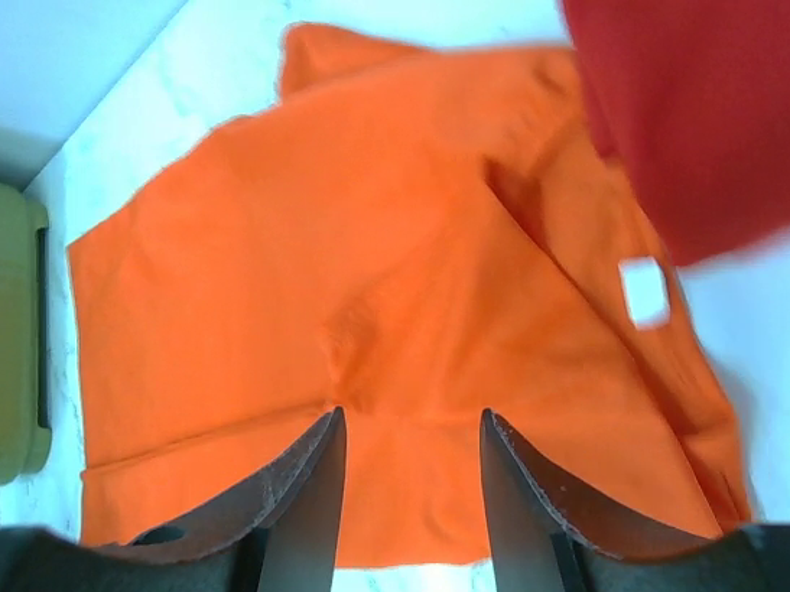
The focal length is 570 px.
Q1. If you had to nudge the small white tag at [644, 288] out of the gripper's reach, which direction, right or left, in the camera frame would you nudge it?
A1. Right.

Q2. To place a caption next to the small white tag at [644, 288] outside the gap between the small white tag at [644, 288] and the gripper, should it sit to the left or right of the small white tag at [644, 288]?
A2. Right.

